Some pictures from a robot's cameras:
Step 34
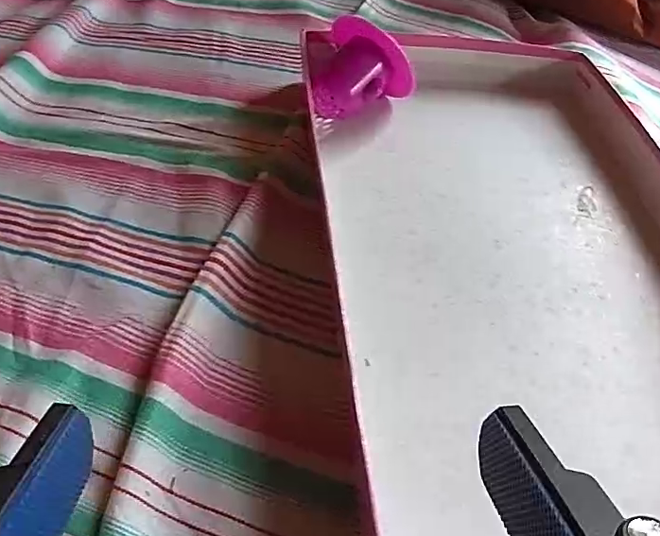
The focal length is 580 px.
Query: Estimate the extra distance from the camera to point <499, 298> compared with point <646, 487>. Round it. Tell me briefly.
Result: 5 centimetres behind.
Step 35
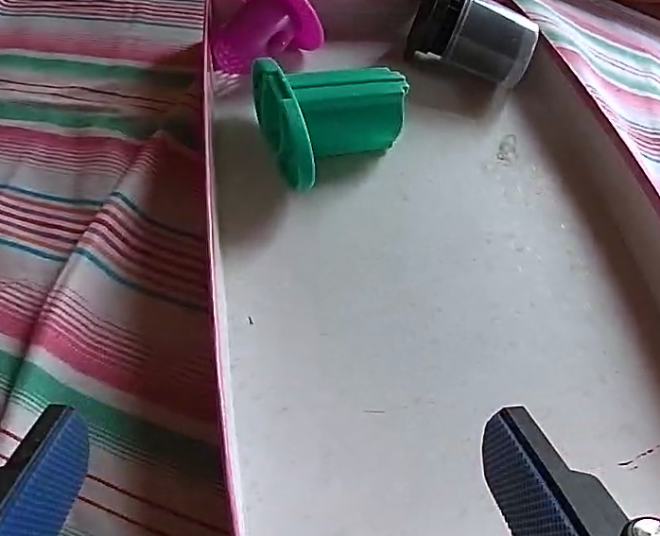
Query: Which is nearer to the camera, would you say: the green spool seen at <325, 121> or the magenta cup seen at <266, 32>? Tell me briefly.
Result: The green spool is the nearer one.
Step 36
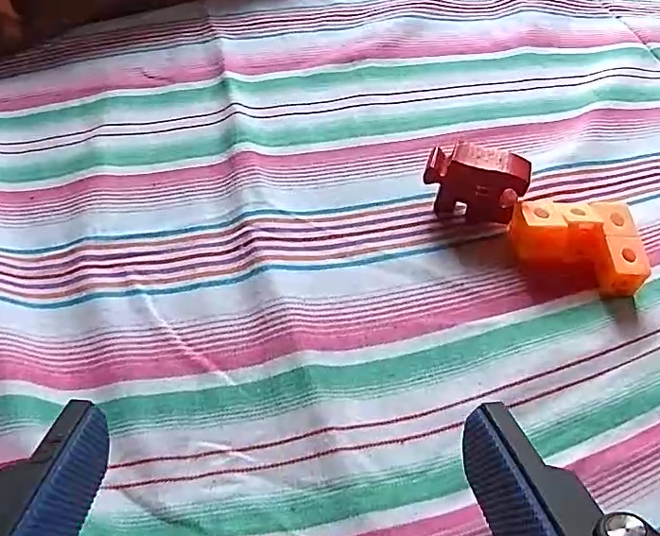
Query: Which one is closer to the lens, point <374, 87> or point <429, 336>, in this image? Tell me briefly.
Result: Looks like point <429, 336>.
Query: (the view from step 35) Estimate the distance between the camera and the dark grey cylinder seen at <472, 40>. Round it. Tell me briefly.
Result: Somewhere near 28 centimetres.
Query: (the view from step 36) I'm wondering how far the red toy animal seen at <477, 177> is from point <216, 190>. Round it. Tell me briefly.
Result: Roughly 12 centimetres in a straight line.
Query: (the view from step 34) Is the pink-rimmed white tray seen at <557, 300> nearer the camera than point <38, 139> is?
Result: yes
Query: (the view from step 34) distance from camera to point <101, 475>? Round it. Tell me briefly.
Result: 17 centimetres or so.
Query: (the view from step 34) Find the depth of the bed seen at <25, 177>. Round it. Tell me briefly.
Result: It's roughly 27 centimetres from the lens.
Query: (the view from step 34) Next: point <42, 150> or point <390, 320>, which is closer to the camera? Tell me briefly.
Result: Point <390, 320> is nearer.
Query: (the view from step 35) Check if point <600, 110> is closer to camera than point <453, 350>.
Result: no
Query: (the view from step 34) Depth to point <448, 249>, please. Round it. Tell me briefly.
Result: Its depth is about 25 centimetres.
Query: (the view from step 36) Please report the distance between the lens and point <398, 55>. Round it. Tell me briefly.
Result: Approximately 34 centimetres.
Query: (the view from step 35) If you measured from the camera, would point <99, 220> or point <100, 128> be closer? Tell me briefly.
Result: Looks like point <99, 220>.
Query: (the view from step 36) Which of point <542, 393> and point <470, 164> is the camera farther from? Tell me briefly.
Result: Probably point <470, 164>.
